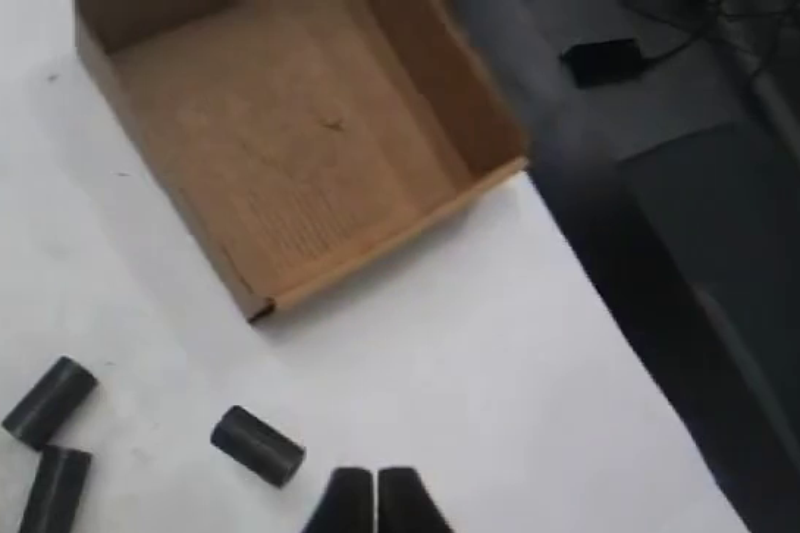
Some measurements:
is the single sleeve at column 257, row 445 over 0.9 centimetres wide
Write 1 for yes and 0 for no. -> 1
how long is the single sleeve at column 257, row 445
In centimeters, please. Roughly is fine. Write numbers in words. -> Four centimetres.
